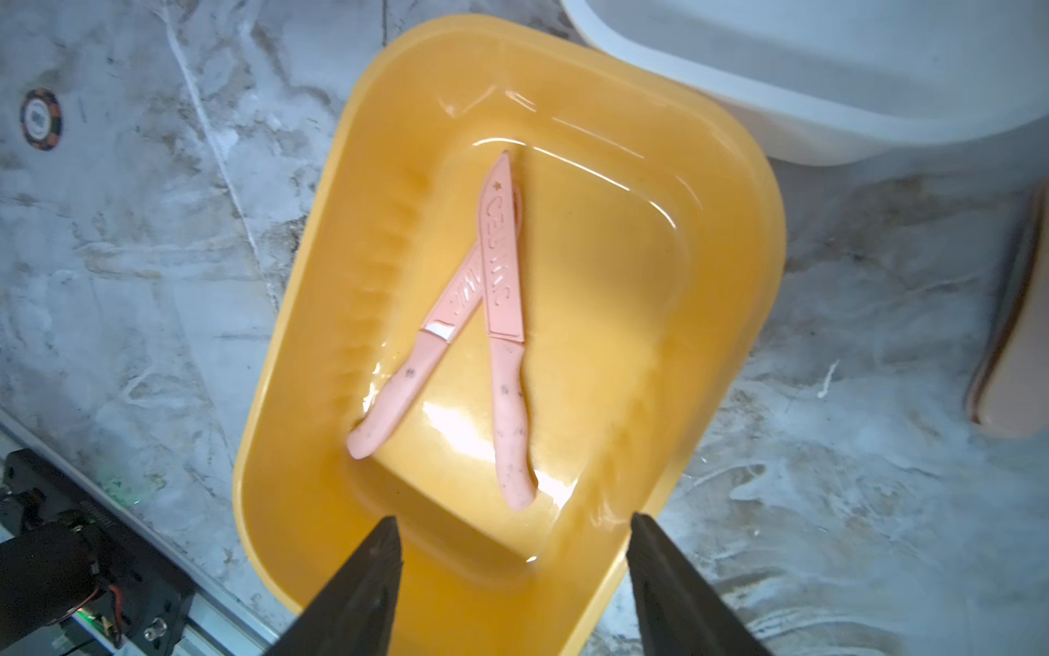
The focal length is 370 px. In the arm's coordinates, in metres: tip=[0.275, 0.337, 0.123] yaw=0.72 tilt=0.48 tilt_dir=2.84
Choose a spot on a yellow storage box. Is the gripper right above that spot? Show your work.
Yellow storage box: at (755, 227)
Where the gripper would land: (571, 420)
Offset right in the picture: about 0.065 m
Offset up in the picture: about 0.080 m
Picture right, in the arm's axes = (cos(yaw), sin(yaw)) = (cos(0.72), sin(0.72)) = (0.752, 0.659)
Picture up, in the arm's axes = (-sin(yaw), cos(yaw)) = (-0.659, 0.752)
Move = offset right * picture right + offset up * picture up = 0.065 * (0.752, 0.659) + 0.080 * (-0.659, 0.752) = (-0.004, 0.103) m
Target = tip + move = (0.275, 0.337) + (-0.004, 0.103) = (0.271, 0.440) m
Distance to move = sqrt((-0.004)^2 + 0.103^2) = 0.103 m
Lined up (within 0.02 m)? 0.103 >= 0.02, so no
